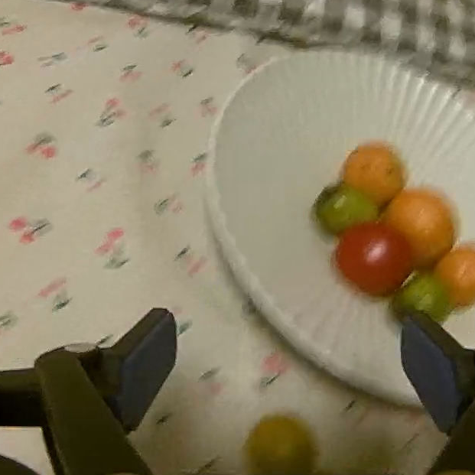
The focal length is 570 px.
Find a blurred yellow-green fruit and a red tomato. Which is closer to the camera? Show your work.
Blurred yellow-green fruit: at (280, 444), depth ≈ 20.8 cm
Red tomato: at (372, 258), depth ≈ 26.2 cm
Depths: 20.8 < 26.2
Closer to the camera: blurred yellow-green fruit
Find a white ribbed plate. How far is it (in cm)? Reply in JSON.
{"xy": [297, 130], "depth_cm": 30.6}
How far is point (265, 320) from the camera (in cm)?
26.0
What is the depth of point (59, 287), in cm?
23.2
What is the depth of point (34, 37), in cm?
30.2
